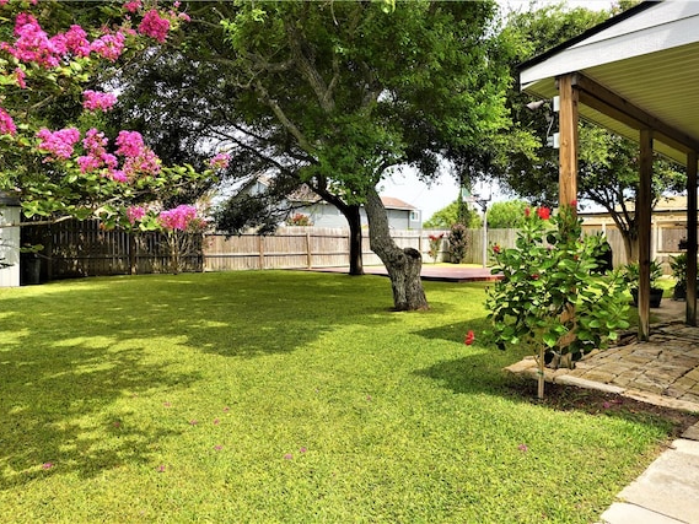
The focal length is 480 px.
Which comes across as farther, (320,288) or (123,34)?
(320,288)

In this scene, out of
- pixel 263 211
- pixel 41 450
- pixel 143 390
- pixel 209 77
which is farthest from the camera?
pixel 263 211

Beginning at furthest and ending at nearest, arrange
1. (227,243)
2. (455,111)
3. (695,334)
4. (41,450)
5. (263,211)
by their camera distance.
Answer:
(227,243), (263,211), (455,111), (695,334), (41,450)

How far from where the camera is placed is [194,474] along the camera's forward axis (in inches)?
96.2

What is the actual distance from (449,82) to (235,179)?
25.3ft

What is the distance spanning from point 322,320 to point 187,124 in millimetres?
5800

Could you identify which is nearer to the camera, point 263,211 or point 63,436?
point 63,436

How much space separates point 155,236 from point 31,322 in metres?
9.10

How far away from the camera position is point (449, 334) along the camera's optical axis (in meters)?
5.86

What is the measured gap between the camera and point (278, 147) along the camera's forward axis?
12155mm

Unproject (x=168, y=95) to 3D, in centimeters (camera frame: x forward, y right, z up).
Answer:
(908, -343, 318)

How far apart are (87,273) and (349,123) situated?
11023 millimetres

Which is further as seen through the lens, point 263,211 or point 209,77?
point 263,211

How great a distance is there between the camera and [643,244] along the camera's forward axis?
5.37m

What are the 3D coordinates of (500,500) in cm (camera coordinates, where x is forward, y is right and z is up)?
(216, 69, -108)

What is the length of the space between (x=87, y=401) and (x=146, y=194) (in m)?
1.76

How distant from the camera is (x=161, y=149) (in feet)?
31.9

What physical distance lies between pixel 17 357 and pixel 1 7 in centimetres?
371

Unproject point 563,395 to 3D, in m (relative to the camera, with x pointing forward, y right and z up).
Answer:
(3.53, 1.60, -1.00)

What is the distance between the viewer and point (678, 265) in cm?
897

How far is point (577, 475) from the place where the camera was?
7.75 ft

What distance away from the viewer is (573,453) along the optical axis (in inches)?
102

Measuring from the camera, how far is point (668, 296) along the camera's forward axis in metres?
9.76
